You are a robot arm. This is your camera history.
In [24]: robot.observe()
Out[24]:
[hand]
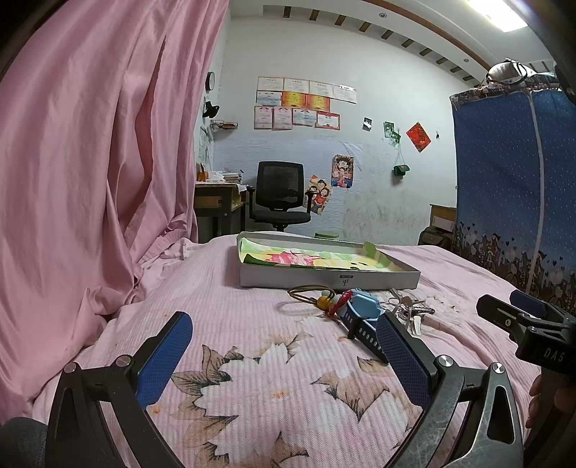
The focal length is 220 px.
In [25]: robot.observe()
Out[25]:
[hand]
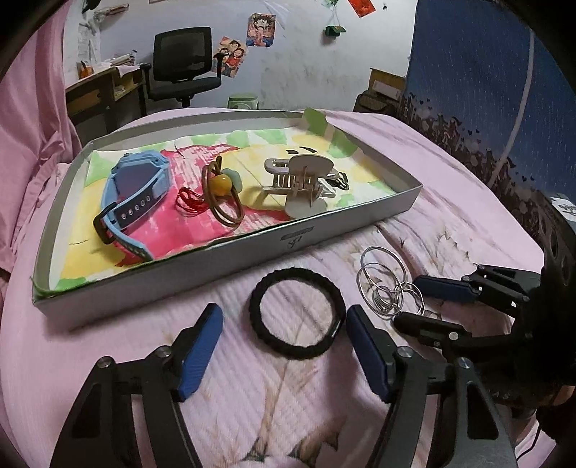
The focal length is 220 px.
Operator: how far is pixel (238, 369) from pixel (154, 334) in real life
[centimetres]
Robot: about 4.7 centimetres
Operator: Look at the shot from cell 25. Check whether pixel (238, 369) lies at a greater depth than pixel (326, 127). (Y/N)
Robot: N
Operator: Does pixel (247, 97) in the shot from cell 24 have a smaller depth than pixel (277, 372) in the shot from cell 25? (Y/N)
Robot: N
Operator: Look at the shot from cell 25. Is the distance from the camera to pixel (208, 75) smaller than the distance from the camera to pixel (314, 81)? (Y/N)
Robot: Y
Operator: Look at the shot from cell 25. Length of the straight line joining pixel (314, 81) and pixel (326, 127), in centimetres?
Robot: about 215.4 centimetres
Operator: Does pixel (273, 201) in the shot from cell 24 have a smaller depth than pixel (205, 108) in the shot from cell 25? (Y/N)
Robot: N
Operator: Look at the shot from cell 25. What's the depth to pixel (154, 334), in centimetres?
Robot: about 9.3 centimetres
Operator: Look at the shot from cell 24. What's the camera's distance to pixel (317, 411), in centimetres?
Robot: about 11.9 centimetres
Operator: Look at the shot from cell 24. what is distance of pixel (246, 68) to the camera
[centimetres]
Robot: about 182.3 centimetres
